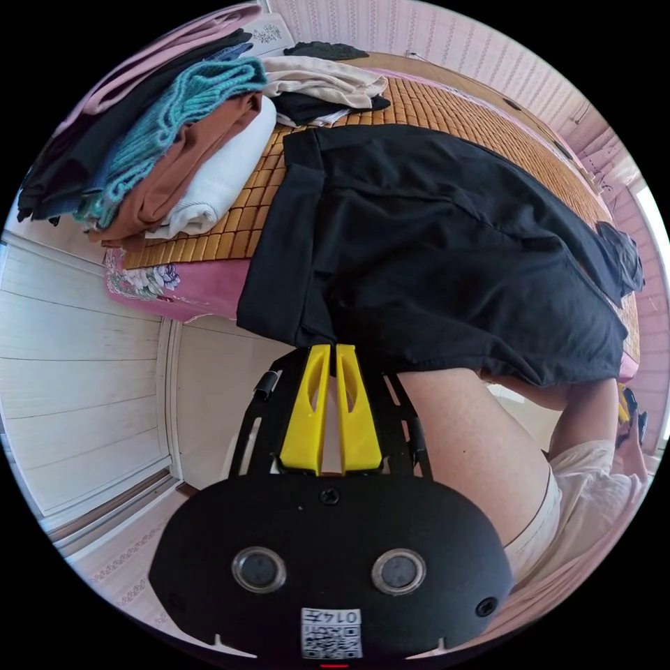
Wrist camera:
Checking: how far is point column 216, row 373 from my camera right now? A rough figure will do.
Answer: 81 centimetres
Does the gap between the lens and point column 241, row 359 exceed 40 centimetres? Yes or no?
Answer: yes
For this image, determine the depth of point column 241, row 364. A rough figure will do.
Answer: 80 centimetres
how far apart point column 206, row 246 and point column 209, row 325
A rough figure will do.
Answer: 71 centimetres
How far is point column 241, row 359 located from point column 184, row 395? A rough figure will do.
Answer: 43 centimetres
